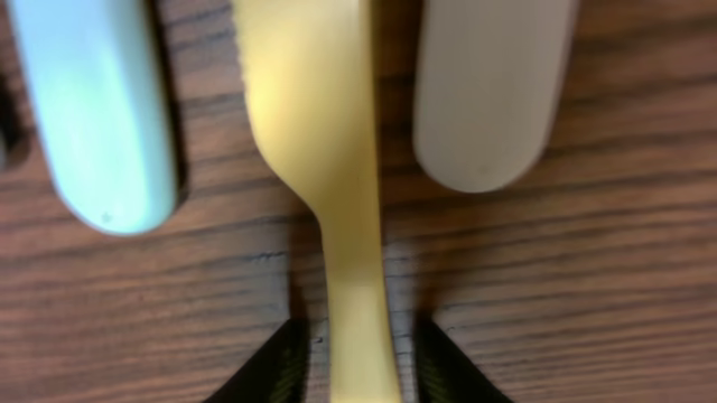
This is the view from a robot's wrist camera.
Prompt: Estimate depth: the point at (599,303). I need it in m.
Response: 0.089

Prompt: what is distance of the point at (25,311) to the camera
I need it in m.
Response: 0.096

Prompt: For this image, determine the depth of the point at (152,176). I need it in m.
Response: 0.069

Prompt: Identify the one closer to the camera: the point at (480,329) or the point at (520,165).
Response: point at (520,165)

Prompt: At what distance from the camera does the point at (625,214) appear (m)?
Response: 0.076

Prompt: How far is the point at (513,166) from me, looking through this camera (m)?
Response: 0.070

